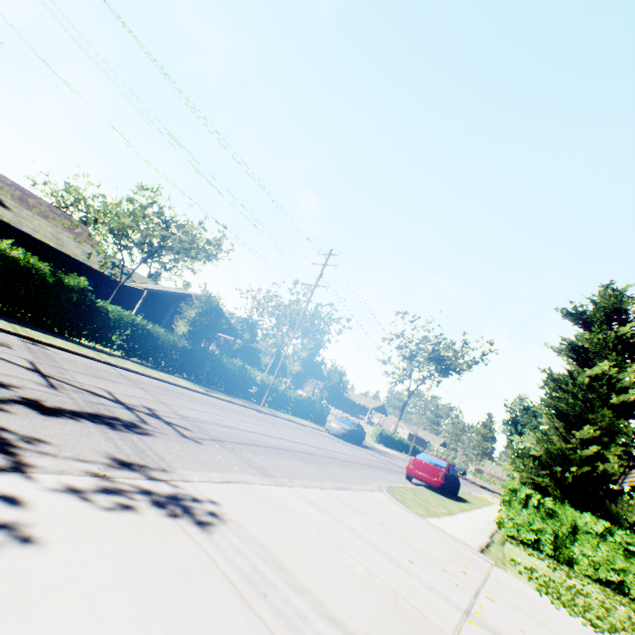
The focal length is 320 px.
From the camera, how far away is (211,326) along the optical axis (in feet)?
77.0

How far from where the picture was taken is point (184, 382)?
15367 mm

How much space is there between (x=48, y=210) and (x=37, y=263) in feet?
130

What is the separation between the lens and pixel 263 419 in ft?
50.5

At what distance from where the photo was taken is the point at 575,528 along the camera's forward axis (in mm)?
10562

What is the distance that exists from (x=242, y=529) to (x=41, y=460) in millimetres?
2208

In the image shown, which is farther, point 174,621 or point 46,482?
point 46,482

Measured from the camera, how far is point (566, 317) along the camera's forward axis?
16266 millimetres

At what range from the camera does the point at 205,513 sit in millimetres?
3580

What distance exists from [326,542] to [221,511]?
4.88 feet

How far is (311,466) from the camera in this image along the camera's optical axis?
8.86 metres

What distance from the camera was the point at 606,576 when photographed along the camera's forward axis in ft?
31.6

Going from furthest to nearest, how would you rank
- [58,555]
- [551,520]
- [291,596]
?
[551,520], [291,596], [58,555]

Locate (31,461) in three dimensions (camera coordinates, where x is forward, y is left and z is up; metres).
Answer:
(3.16, 2.85, -1.44)

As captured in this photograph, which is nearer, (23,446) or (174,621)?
(174,621)

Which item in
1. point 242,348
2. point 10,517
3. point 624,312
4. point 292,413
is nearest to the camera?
point 10,517

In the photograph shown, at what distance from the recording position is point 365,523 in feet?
18.6

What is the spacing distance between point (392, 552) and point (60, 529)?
450 cm

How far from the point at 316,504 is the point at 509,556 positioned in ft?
22.0

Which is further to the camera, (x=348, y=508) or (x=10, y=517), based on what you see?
(x=348, y=508)

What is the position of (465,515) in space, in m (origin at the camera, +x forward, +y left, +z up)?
(11.73, -5.48, -7.32)

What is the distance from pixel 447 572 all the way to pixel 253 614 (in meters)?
4.25

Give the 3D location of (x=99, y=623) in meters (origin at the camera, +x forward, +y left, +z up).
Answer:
(1.80, 1.24, -1.74)
